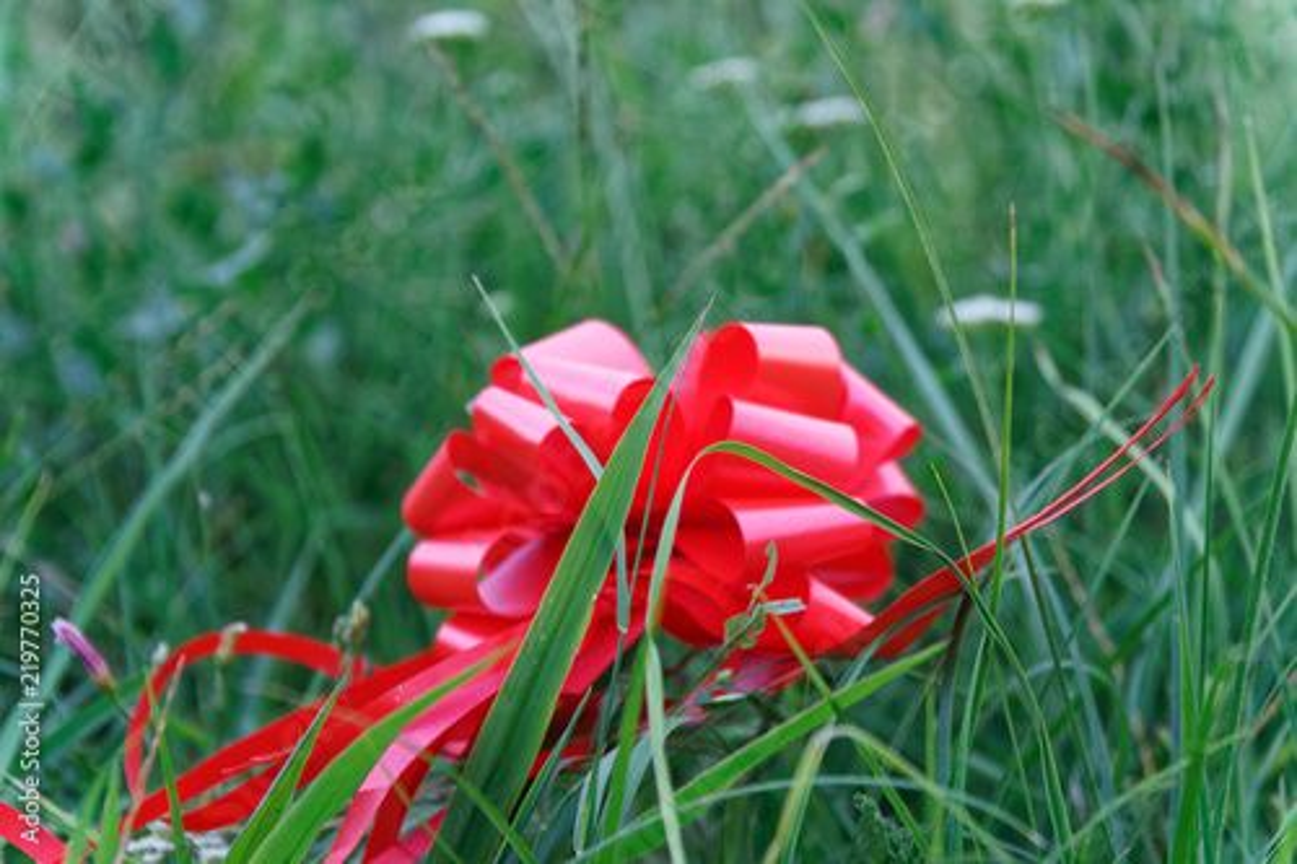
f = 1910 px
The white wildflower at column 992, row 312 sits 844 mm from the camera.
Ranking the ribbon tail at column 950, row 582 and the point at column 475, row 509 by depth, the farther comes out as the point at column 475, row 509.
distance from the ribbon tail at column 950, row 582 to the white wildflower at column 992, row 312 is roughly 300 mm
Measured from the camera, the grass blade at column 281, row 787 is 531 mm away.
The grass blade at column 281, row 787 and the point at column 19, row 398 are 520 mm apart.
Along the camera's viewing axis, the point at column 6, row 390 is 973 mm out.
